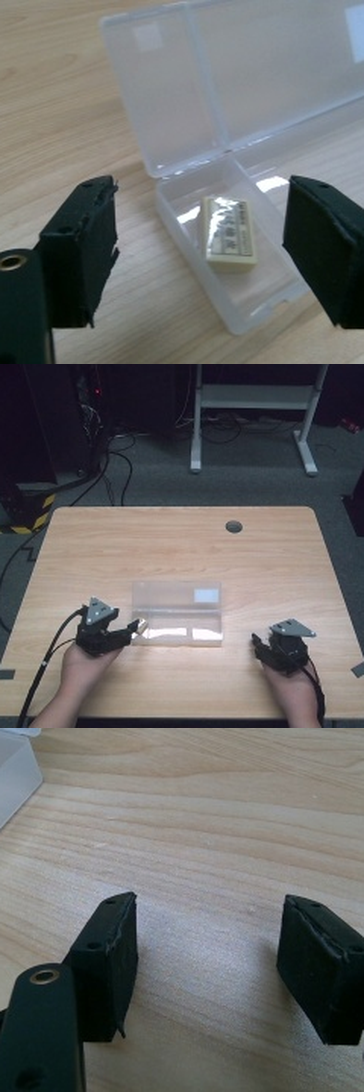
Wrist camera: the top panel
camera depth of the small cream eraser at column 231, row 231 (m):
0.145
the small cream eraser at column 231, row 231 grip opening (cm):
2.1
